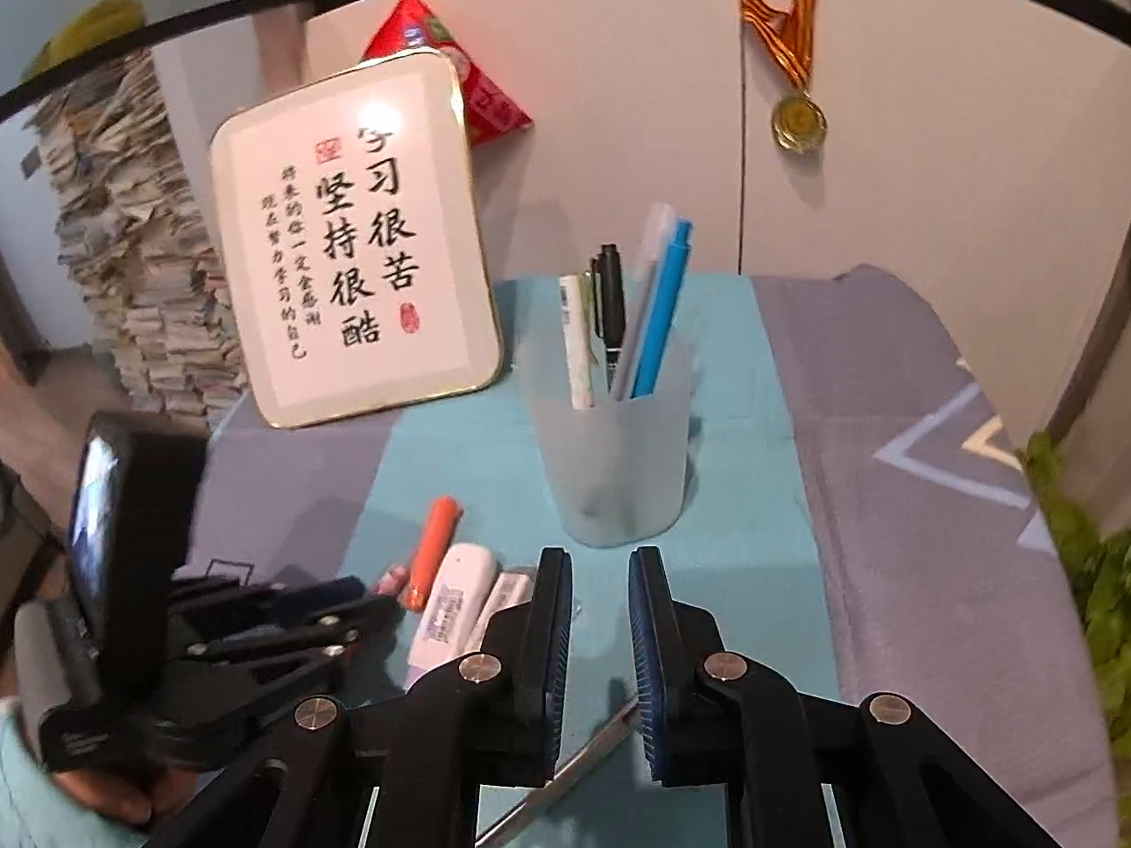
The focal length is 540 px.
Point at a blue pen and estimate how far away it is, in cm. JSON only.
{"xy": [672, 265], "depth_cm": 21.6}
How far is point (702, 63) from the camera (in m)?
0.455
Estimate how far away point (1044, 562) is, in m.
0.216
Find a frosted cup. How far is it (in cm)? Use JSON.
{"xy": [613, 459], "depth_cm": 22.1}
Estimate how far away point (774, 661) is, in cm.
21.2
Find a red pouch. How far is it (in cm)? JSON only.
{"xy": [492, 115], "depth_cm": 49.5}
